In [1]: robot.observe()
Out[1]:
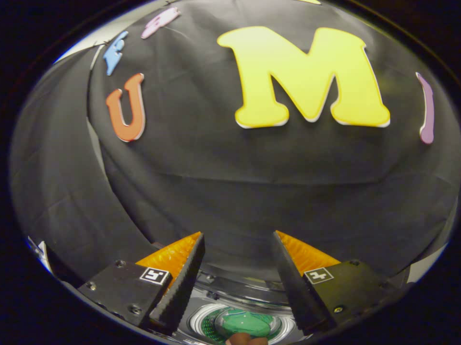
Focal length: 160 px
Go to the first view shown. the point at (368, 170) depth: 0.283m
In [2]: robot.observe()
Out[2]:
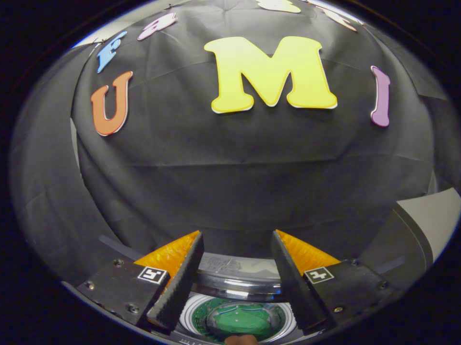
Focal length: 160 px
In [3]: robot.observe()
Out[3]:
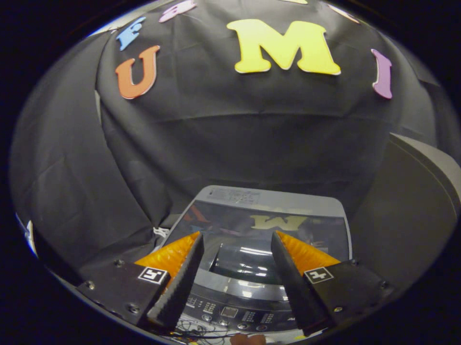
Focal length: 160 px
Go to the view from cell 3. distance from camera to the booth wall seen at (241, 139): 0.583m
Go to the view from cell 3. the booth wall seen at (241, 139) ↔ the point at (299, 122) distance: 0.235m
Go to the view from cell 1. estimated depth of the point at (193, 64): 0.315m
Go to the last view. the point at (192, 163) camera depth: 0.708m
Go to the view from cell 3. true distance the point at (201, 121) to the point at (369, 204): 0.926m
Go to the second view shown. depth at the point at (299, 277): 0.064m
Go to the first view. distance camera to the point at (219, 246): 0.655m
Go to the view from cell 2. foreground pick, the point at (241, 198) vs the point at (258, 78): the point at (258, 78)
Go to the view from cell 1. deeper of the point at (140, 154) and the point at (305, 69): the point at (140, 154)
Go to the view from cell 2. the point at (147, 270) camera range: 0.063m
